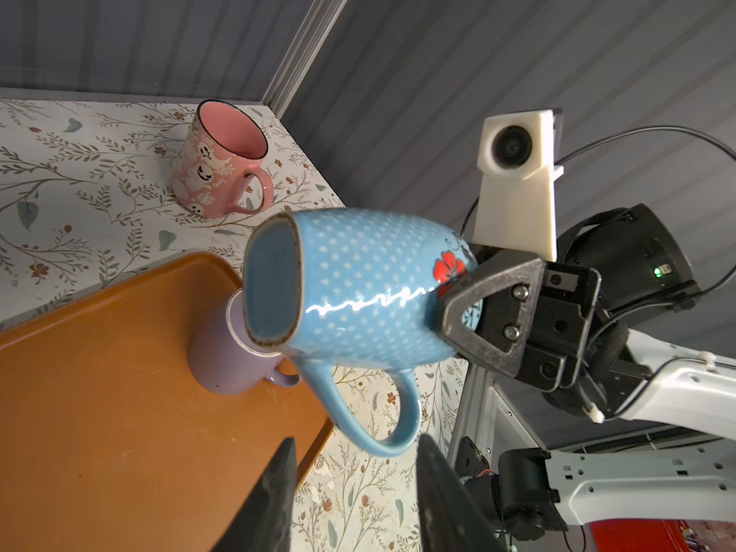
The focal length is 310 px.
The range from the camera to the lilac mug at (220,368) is 11.6 inches.
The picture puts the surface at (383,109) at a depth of 24.7 inches.
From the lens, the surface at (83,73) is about 15.6 inches away.
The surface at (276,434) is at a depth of 13.5 inches.
